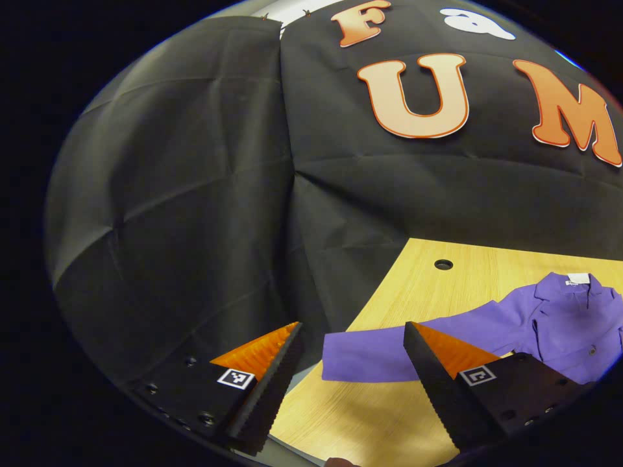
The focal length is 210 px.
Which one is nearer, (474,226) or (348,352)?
(348,352)

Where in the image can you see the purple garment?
(560, 321)

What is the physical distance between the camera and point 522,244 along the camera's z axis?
392 millimetres

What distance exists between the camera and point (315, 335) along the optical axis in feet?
3.05

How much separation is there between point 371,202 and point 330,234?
0.742ft

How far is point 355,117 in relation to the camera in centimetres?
56.6

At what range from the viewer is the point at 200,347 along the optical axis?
1.657 feet

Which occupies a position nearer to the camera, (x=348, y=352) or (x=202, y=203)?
(x=348, y=352)

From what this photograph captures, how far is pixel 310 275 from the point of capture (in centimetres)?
90.1

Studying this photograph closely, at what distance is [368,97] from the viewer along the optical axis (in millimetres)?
499

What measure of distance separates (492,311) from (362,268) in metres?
0.57

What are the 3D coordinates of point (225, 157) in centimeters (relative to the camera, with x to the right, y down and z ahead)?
(-27.1, -25.8, 55.6)

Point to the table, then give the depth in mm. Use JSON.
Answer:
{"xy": [443, 285], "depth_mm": 433}

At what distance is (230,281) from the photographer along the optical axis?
603mm

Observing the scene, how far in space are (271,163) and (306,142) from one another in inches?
6.80

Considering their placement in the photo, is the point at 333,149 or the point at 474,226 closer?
the point at 474,226

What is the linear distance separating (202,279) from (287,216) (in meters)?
0.41

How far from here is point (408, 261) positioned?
0.57 m

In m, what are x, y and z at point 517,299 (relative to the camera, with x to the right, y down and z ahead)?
(0.468, 0.179, 0.277)
